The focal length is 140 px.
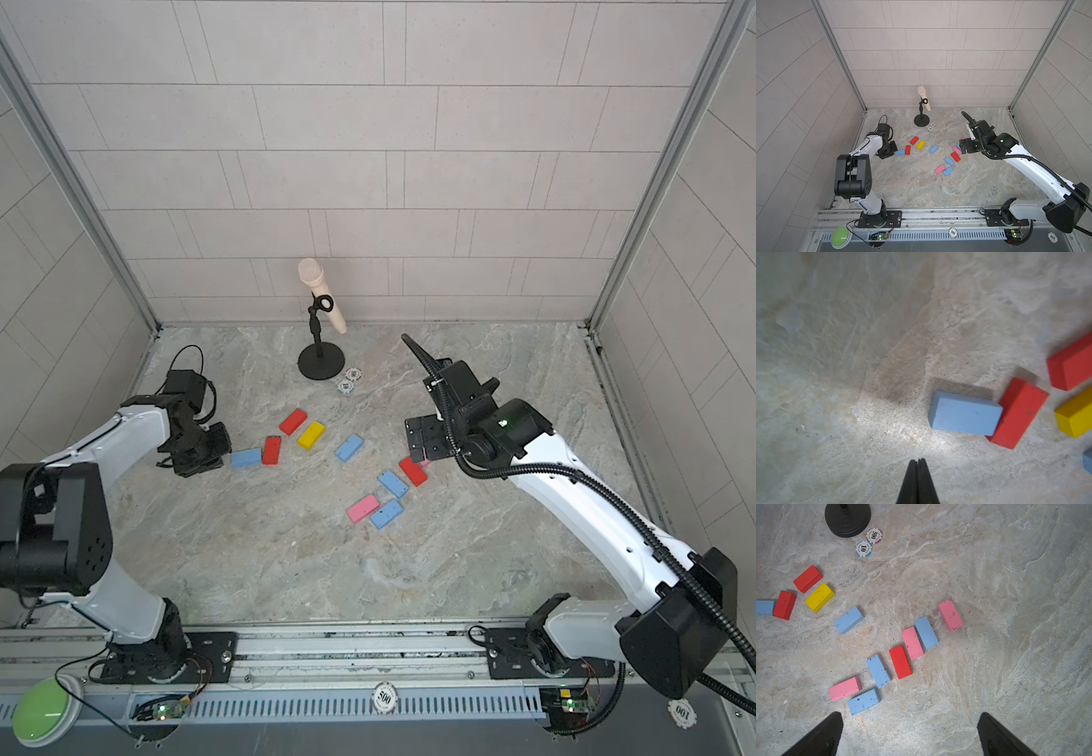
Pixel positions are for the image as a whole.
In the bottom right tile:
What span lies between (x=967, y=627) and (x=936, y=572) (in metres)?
0.137

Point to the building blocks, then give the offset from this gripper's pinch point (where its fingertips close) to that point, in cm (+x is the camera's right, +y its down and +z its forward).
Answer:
[879, 670], offset (-8.4, 2.3, 18.7)

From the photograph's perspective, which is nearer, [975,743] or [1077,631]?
[975,743]

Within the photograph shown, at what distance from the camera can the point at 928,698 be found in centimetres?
28.7

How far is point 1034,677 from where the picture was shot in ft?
0.992

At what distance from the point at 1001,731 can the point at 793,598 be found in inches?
17.43

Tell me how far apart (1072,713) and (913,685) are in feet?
0.995

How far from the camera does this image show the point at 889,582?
1.081 feet

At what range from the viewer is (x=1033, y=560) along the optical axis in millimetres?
346

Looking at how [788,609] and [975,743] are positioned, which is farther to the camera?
[788,609]

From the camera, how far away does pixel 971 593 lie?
1.083 feet

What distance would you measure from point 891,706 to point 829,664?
163mm

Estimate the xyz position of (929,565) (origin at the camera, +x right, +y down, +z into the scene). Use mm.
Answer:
(11, -139, 340)

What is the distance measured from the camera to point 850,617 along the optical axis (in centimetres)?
29.7

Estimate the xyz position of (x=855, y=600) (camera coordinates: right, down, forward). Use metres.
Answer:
(-0.162, -0.063, 0.320)

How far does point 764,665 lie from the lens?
0.935ft

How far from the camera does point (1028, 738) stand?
0.922 feet

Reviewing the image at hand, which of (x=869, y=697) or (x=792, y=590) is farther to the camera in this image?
(x=792, y=590)
